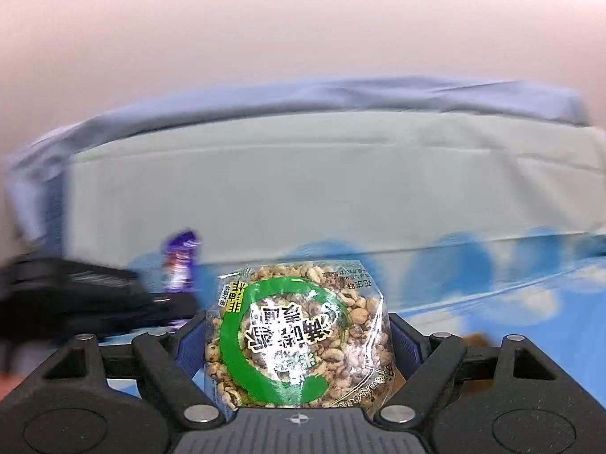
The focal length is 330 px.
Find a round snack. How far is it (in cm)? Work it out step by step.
Position in the image: (299, 333)
Opposite edges: (209, 333), (389, 336)
Apparent size = sqrt((389 - 209)^2 + (336 - 333)^2) = 180 px
Real size ≈ 6.1 cm
Depth = focal length * real size / apparent size = 330 * 6.1 / 180 = 11.2 cm
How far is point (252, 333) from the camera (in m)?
0.10
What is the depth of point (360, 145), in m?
0.67
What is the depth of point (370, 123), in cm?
68.3
